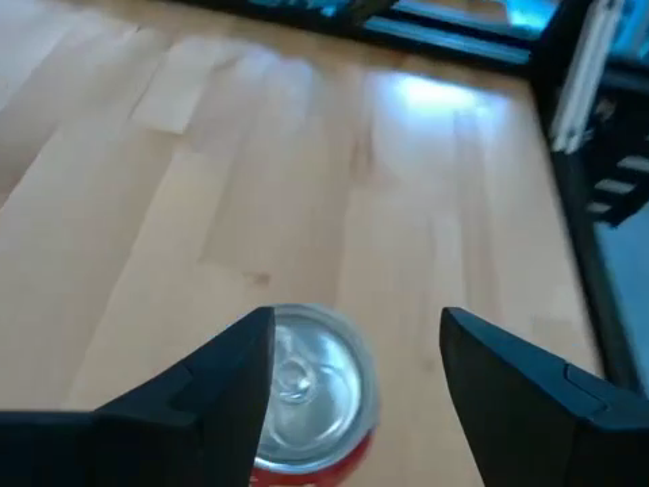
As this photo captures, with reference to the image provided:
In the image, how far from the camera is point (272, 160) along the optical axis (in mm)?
356

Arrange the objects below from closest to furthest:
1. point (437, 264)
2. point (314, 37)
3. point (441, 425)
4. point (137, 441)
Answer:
point (137, 441)
point (441, 425)
point (437, 264)
point (314, 37)

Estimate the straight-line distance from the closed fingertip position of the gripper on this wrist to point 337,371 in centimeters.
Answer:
4.0

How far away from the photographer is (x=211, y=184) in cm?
33.2

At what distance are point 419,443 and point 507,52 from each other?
1.417 feet

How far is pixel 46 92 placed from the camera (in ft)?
1.174

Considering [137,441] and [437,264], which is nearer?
[137,441]

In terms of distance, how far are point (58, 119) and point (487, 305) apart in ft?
1.177

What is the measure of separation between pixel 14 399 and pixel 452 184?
1.115 feet

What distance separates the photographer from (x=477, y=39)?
19.55 inches

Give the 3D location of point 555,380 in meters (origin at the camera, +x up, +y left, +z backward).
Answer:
(-0.021, -0.035, -0.067)

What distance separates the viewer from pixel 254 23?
464 millimetres

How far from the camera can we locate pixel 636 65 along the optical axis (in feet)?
1.666

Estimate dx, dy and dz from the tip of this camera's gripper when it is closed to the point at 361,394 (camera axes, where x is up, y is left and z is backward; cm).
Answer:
(-2.8, -0.4, -3.1)

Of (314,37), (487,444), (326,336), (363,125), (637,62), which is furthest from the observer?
(637,62)

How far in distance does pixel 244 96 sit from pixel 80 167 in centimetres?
15.2

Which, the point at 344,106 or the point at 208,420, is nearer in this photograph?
the point at 208,420

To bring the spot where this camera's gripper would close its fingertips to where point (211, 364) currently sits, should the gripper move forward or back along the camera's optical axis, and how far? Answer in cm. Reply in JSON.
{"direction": "back", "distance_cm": 3.6}

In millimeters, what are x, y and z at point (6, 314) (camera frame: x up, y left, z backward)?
(-42, 188, -251)

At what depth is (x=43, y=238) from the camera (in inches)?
11.14

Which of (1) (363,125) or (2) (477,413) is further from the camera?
(1) (363,125)

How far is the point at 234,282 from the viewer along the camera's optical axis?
0.289 m

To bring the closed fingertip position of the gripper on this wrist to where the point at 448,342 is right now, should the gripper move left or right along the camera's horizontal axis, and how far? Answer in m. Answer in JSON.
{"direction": "right", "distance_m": 0.020}

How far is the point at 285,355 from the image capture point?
0.143 metres

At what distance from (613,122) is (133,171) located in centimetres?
52.5

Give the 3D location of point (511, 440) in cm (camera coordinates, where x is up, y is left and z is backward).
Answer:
(-3.3, -3.1, -7.3)

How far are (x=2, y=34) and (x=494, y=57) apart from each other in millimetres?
486
